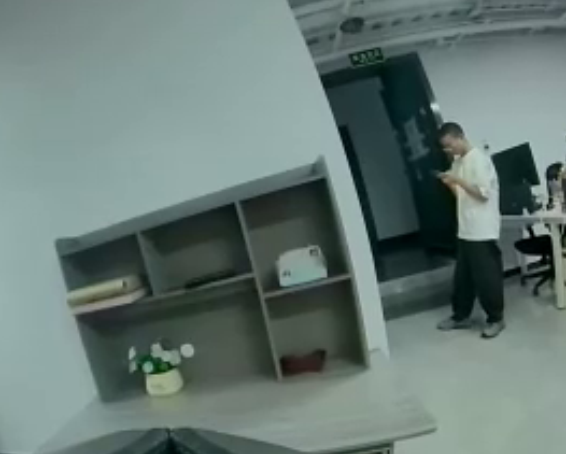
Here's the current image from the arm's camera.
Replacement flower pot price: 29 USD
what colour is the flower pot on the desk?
The flower pot is pale yellow.

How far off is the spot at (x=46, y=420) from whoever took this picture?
From where the picture was taken, the spot at (x=46, y=420) is about 0.95 m away.

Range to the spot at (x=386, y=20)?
The range from the camera to the spot at (x=386, y=20) is 2.91 m.

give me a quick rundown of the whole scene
It's an office-type room with a desk and a grey shelf unit in the foreground, holding a few small items and a potted plant. Behind it on the right, a person stands near a dark doorway looking at something in their hands. Further right there's a desk with a monitor and a chair.

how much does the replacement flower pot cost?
29 USD

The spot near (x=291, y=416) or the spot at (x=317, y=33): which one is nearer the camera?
Of the two, the spot near (x=291, y=416) and the spot at (x=317, y=33), the one nearest the camera is the spot near (x=291, y=416).

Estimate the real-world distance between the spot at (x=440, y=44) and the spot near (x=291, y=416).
The spot at (x=440, y=44) and the spot near (x=291, y=416) are 3.69 m apart.

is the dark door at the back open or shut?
The door is open.

